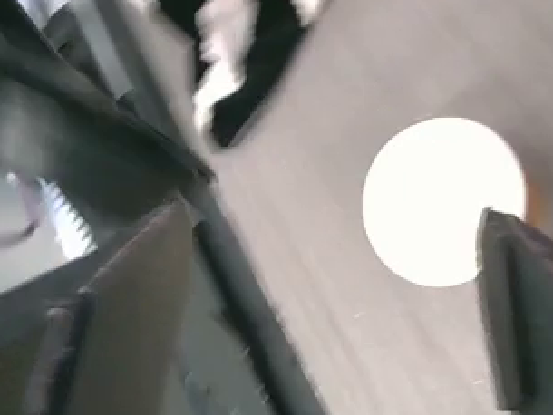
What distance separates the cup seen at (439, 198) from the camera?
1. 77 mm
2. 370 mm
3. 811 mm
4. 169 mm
2. 370 mm
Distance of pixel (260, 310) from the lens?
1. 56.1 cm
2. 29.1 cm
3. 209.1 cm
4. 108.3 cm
1. 56.1 cm
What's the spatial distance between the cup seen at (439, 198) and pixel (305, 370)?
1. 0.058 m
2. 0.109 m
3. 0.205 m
3. 0.205 m
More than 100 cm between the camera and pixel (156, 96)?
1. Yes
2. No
2. No
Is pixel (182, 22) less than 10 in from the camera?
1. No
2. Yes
1. No
